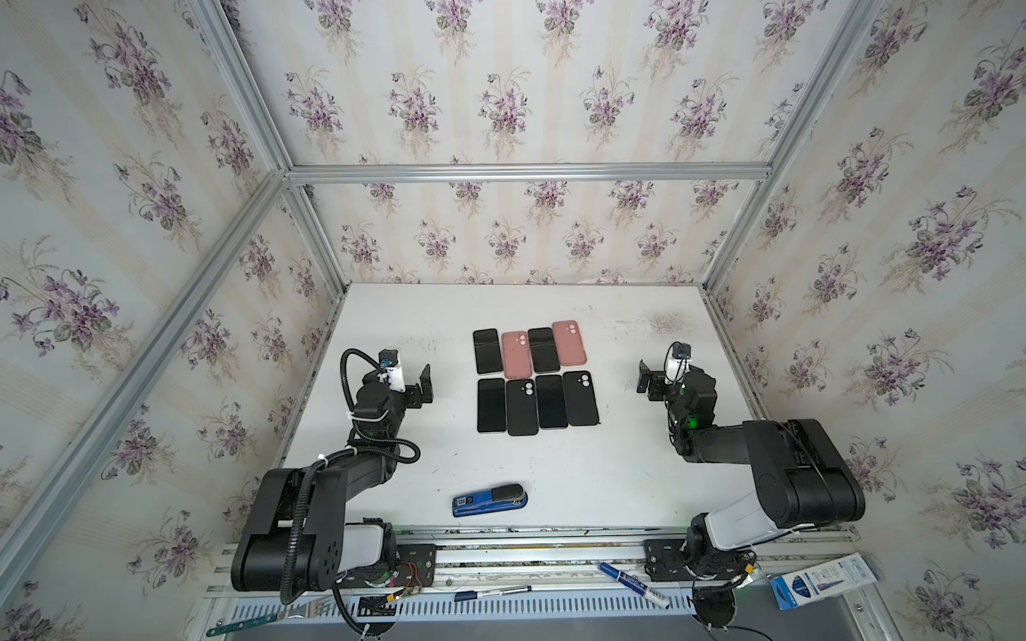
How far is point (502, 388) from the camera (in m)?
0.988
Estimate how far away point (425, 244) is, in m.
1.190
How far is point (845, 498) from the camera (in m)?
0.453
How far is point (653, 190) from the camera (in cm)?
107.2
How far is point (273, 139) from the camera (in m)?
0.886
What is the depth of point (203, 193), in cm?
74.0
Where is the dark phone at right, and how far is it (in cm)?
(486, 342), 108.7 cm
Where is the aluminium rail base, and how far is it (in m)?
(483, 552), 0.765 m
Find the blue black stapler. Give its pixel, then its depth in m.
(501, 496), 0.783 m
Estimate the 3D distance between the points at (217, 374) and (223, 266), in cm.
21.3
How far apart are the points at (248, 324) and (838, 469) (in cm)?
107.8
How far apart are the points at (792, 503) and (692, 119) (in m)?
0.849
